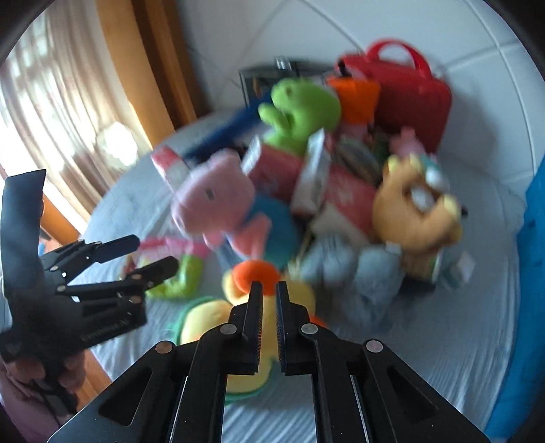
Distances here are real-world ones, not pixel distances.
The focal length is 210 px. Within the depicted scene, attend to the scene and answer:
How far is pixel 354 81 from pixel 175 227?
1.374 ft

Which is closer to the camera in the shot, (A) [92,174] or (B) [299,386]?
(B) [299,386]

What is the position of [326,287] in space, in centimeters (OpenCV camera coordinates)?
(6.3, 5.9, 21.7)

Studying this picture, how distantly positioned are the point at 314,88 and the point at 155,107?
778mm

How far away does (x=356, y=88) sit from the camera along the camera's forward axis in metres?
0.27

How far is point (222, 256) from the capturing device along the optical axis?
0.32 meters

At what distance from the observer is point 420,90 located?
0.27 metres

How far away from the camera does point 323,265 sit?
0.717 feet

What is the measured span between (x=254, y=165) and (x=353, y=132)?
212mm

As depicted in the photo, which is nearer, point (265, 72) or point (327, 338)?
point (327, 338)

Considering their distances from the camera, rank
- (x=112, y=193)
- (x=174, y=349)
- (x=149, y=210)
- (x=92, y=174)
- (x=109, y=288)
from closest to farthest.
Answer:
(x=174, y=349), (x=109, y=288), (x=149, y=210), (x=112, y=193), (x=92, y=174)

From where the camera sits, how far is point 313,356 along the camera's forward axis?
0.217 feet

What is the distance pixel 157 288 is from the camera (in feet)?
0.94

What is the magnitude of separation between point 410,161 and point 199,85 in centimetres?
82.1

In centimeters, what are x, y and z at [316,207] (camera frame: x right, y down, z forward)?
(6.0, -3.1, 25.9)

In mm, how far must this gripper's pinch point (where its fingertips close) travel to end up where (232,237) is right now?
127

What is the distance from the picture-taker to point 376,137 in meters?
0.36

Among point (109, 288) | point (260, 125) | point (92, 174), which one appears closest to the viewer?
point (109, 288)

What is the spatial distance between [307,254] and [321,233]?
0.03m

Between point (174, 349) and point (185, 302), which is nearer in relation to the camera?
point (174, 349)

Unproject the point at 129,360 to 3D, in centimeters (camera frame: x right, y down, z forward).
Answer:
(-21.9, 20.1, 23.0)

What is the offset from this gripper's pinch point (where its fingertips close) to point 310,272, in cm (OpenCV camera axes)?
(4.5, 0.7, 9.5)

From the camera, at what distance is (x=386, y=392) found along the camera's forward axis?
4.1cm

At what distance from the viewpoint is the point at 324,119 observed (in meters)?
0.29

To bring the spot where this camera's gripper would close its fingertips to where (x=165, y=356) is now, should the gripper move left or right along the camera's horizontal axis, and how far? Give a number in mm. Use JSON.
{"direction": "left", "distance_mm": 37}

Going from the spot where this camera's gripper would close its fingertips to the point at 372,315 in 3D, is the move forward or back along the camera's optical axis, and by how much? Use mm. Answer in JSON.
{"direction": "forward", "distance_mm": 51}

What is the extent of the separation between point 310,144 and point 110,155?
1367mm
